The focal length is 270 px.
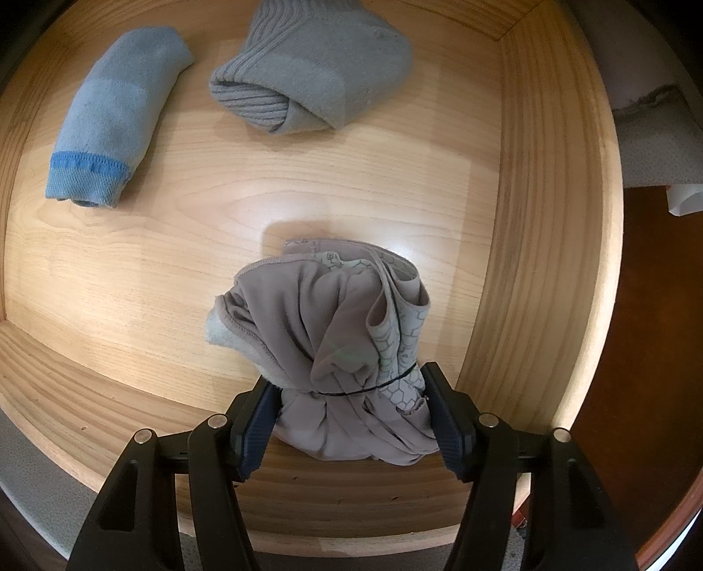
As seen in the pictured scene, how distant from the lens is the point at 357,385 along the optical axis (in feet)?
0.306

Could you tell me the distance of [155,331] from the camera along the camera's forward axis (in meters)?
0.128

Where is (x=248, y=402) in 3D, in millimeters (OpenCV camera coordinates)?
(-35, 38, 83)

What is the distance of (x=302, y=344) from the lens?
93 mm

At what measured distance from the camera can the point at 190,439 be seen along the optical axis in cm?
6.1

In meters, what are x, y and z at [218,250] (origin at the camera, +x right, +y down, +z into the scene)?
(-0.065, -0.022, 0.122)

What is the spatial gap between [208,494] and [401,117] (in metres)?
0.174

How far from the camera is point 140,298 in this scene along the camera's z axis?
121 millimetres

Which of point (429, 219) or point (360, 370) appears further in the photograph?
point (429, 219)

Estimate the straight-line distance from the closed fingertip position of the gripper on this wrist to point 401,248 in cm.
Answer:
6.6

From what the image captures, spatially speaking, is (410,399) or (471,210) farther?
(471,210)

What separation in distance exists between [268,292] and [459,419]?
77 mm

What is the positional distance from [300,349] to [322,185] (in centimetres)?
7.9

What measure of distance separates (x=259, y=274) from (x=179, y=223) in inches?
2.64

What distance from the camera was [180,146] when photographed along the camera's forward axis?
0.108m

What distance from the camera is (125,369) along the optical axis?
12.8 centimetres

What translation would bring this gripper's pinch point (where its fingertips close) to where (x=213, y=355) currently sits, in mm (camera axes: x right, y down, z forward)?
(-79, -1, 7)

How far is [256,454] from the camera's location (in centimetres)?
7.1

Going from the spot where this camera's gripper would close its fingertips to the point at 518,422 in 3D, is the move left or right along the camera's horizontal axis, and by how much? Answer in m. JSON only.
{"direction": "right", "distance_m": 0.081}

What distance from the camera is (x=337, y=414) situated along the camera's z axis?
95 millimetres

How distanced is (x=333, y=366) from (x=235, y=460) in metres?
0.046

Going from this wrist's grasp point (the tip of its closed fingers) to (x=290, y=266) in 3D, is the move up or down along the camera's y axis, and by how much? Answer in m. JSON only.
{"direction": "up", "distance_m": 0.046}

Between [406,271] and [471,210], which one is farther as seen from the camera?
[471,210]

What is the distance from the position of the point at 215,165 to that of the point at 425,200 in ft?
0.367

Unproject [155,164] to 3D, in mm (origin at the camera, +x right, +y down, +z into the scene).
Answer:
(-107, -72, 107)
